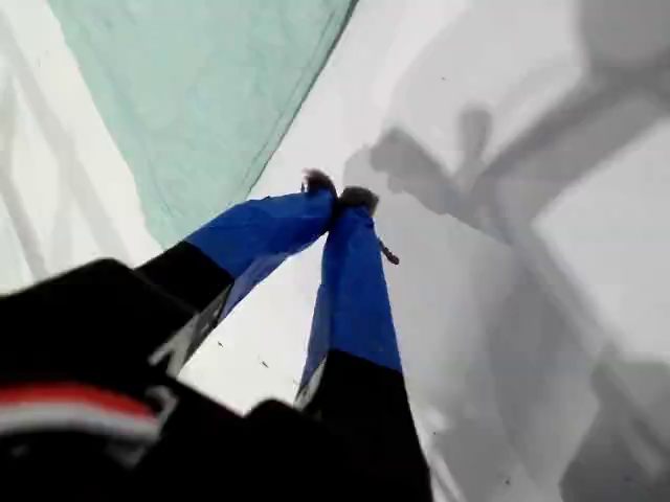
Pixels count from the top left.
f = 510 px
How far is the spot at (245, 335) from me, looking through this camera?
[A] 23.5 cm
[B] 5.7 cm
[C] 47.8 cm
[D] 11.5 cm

[A]

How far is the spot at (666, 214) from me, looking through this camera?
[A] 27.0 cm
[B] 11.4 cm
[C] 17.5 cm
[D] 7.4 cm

[B]

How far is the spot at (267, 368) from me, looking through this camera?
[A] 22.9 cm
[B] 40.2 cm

[A]

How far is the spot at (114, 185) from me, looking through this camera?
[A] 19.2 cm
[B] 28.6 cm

[B]

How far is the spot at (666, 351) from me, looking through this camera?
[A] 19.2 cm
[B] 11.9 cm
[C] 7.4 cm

[B]

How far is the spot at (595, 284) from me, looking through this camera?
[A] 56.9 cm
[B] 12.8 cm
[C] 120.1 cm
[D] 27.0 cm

[B]

